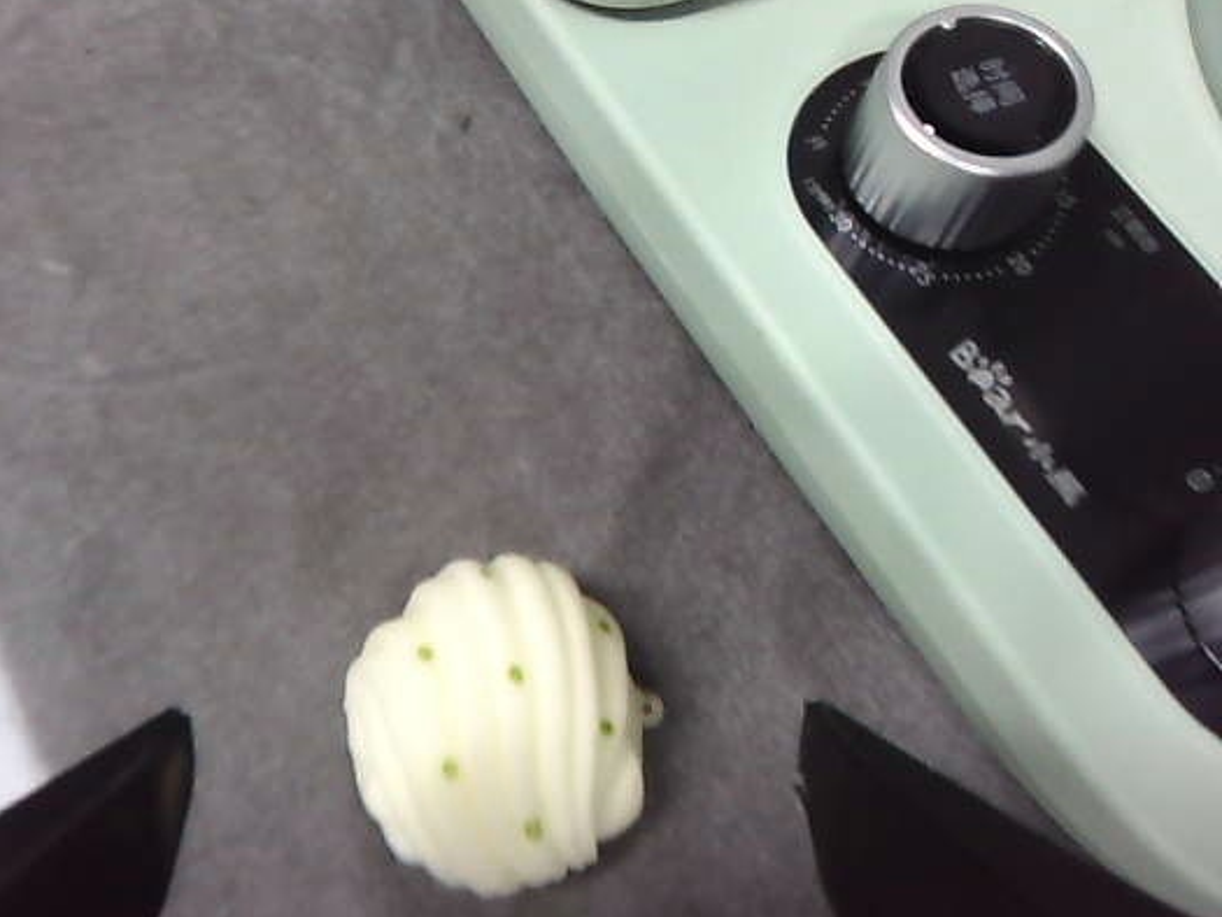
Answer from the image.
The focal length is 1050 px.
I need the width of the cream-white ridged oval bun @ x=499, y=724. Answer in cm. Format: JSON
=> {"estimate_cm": 4.9}
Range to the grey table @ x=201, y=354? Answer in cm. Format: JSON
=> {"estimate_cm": 22.9}
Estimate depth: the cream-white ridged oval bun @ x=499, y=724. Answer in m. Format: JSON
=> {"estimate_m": 0.163}
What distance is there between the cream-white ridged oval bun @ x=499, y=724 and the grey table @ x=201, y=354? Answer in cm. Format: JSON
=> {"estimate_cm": 11.4}
